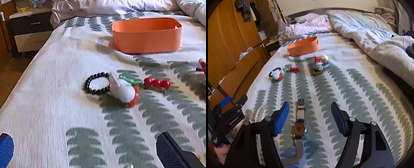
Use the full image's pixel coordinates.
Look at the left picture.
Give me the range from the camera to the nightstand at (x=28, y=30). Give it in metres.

Somewhere near 1.422 m.

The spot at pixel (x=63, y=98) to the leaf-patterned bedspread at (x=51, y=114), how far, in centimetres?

4.6 cm or so.

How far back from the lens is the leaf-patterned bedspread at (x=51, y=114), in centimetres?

About 27.8 cm.

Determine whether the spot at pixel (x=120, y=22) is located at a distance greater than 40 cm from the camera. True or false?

true

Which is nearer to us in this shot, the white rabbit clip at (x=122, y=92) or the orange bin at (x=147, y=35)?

The white rabbit clip, it seems.

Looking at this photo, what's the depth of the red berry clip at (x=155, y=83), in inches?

I'd say 13.4 in.

